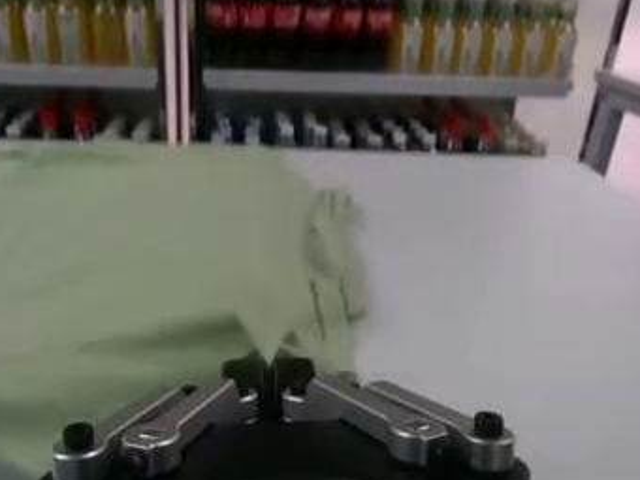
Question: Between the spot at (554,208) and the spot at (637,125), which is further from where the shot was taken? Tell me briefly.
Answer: The spot at (637,125), I'd say.

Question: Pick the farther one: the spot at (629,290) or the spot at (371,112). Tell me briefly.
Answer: The more distant is the spot at (371,112).

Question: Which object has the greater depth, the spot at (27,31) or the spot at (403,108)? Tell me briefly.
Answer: It would be the spot at (403,108).

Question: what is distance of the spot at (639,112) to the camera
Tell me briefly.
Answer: Roughly 1.26 meters.

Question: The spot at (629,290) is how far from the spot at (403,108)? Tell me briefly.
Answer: Straight line: 1.36 meters.

